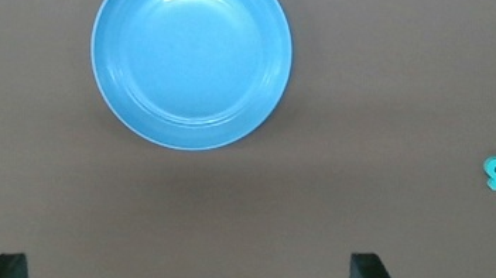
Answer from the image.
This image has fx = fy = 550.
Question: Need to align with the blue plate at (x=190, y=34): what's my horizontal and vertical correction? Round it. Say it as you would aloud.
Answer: one inch to the left, then two inches up

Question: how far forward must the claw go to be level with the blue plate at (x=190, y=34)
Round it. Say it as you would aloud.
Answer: sixteen inches

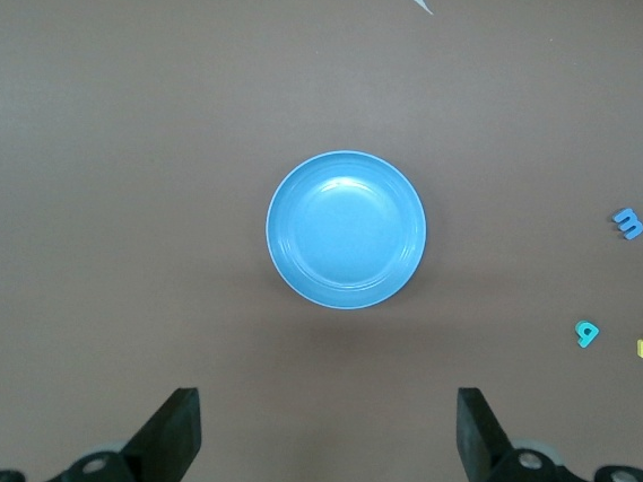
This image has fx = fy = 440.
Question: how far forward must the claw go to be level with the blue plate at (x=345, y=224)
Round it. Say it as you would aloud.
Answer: sixteen inches

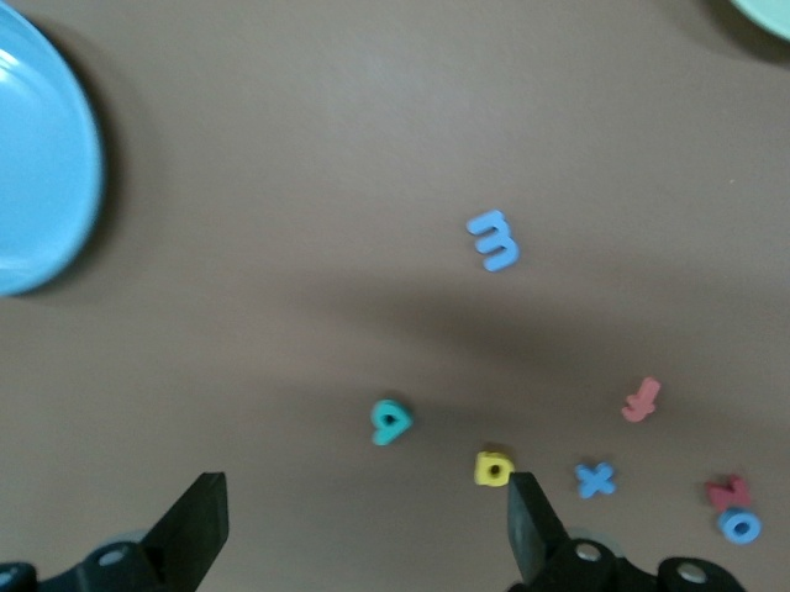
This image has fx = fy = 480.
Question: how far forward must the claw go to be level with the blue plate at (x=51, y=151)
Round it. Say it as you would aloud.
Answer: seven inches

